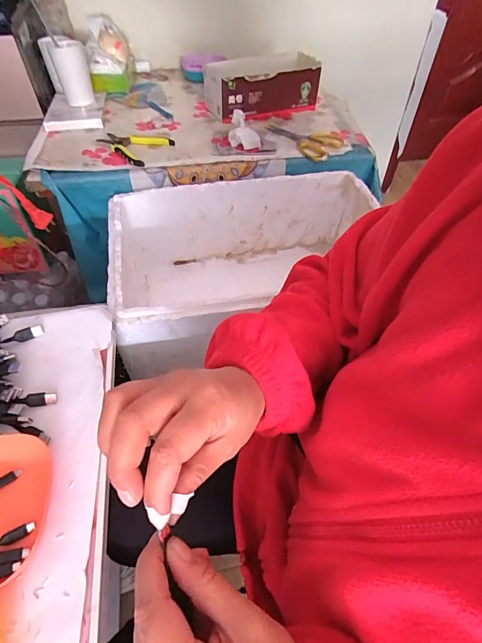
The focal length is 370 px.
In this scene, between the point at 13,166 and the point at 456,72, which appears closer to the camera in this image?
the point at 13,166

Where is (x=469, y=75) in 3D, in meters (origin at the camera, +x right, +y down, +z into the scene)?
(0.954, -1.024, 1.563)

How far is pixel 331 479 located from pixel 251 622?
3.93 inches

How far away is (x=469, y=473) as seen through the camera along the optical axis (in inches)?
7.13

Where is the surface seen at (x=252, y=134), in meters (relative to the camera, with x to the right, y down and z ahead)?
(0.025, -0.392, 0.785)

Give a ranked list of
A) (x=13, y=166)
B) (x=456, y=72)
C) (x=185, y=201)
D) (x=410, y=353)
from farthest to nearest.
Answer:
(x=456, y=72), (x=13, y=166), (x=185, y=201), (x=410, y=353)

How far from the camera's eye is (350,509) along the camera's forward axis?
9.42 inches

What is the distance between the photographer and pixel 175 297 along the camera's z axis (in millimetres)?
844

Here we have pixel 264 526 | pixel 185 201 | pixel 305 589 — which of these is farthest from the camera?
pixel 185 201

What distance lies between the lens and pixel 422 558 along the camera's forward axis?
0.194 m

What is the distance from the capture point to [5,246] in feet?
3.000

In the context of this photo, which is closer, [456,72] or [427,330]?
[427,330]

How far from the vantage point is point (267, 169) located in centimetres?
78.3

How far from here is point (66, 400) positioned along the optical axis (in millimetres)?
444

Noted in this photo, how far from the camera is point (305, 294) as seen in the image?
37.5cm

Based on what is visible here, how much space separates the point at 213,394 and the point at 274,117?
85.8 centimetres

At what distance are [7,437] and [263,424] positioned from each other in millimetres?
276

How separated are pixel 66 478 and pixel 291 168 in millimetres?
687

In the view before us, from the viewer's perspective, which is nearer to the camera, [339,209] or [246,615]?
[246,615]

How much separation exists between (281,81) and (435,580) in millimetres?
942

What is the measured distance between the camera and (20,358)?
477 mm

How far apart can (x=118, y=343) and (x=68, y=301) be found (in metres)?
0.651

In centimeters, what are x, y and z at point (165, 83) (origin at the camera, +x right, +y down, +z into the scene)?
(-20.9, -65.7, 103.3)
